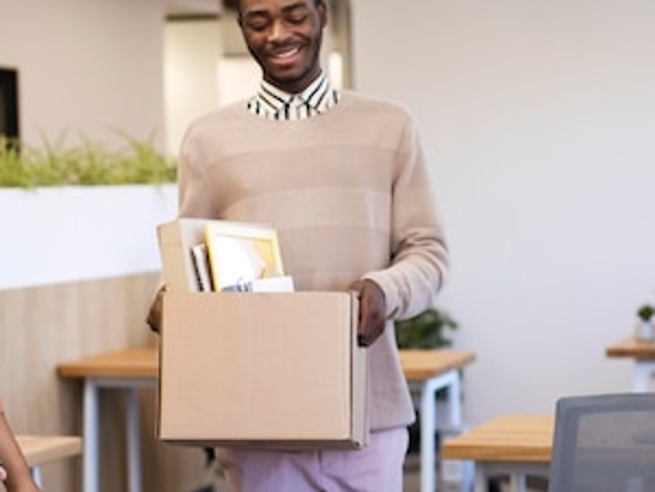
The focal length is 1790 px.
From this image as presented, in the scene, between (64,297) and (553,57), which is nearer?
(64,297)

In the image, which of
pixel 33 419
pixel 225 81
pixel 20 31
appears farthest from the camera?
pixel 225 81

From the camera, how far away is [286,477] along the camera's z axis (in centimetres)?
292

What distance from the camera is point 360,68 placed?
8817 mm

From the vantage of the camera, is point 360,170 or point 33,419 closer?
point 360,170

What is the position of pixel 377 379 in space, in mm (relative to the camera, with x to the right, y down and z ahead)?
(84, 224, 2996)

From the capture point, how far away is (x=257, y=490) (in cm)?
292

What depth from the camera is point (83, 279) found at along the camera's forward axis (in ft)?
21.6

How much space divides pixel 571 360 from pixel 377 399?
18.6 ft

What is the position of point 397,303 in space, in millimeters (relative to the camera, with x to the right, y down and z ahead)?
(109, 91, 2815)

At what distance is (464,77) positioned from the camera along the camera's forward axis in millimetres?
8636

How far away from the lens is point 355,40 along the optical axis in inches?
347

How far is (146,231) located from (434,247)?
4082 mm

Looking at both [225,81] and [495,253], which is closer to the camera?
[495,253]

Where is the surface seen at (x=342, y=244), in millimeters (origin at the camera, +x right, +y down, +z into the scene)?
(26, -2, 3019)

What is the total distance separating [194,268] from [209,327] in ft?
0.31

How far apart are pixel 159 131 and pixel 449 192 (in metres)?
5.61

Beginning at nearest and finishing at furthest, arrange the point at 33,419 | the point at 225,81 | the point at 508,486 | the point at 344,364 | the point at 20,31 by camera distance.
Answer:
the point at 344,364 → the point at 33,419 → the point at 508,486 → the point at 20,31 → the point at 225,81

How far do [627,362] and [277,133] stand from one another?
5673 mm

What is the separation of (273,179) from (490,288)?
5.68 m

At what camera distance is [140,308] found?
696cm

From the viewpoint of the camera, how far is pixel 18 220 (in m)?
6.20

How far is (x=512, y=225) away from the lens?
858 cm
